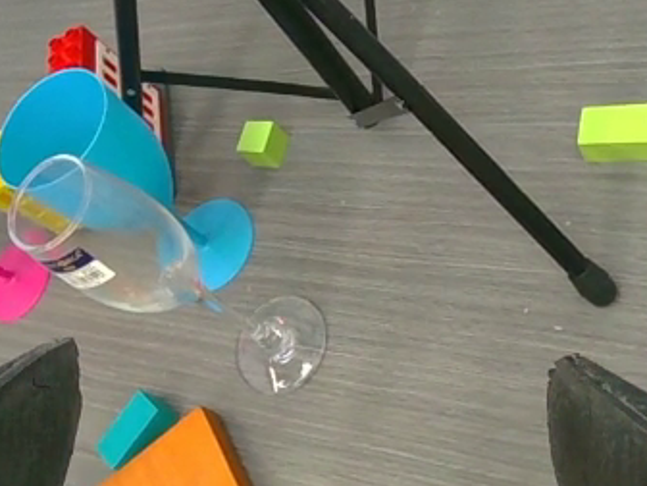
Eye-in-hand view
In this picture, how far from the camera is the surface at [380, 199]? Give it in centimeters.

55.9 centimetres

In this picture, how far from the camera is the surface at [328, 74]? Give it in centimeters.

52.3 centimetres

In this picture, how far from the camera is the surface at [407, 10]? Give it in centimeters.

61.7 centimetres

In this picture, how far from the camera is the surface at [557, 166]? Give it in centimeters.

50.7 centimetres

